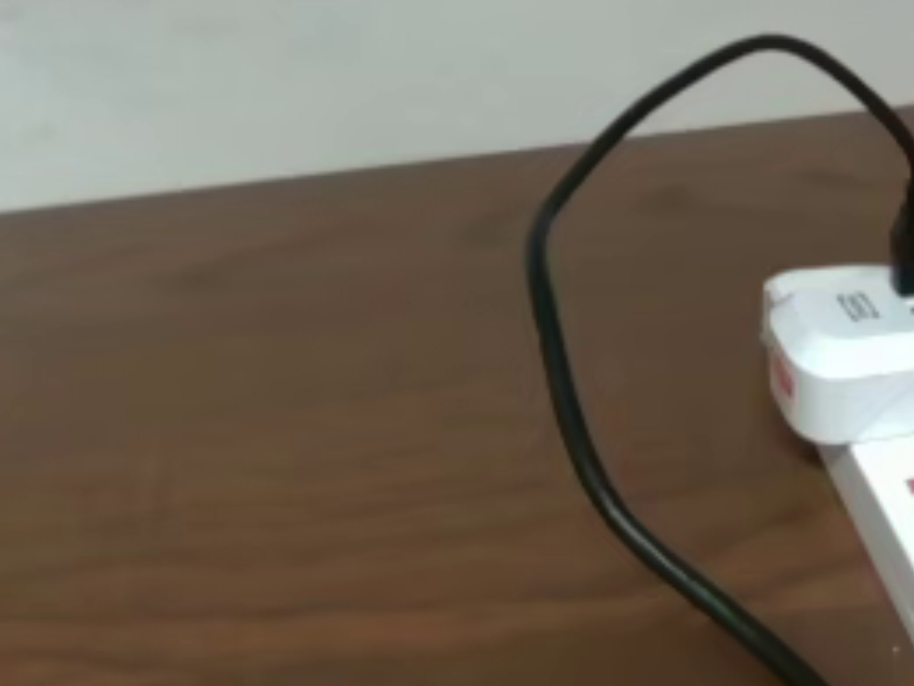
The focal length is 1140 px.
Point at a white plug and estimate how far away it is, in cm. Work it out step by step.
Location: (887, 362)
Edge pixels: (889, 274), (889, 435)
Apparent span = 435 - 274 = 161 px
Real span ~ 5.0 cm
Depth = focal length * real span / apparent span = 1140 * 5.0 / 161 = 35.4 cm
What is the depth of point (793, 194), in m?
0.538
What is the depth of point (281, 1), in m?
0.572
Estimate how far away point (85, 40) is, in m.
0.576
